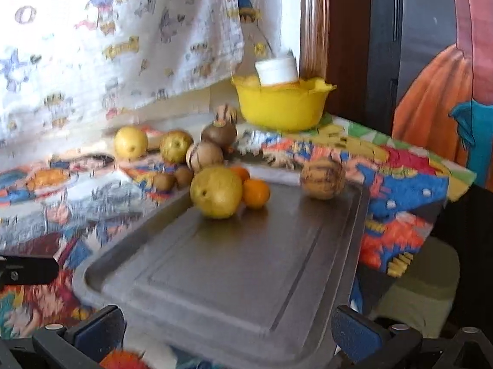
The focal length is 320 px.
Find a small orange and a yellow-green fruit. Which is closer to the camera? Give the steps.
Small orange: pixel (256, 191), depth ≈ 34.1 cm
Yellow-green fruit: pixel (215, 187), depth ≈ 30.8 cm
Depths: 30.8 < 34.1
Closer: yellow-green fruit
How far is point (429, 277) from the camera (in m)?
0.630
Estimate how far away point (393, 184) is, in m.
0.365
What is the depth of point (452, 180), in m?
0.443
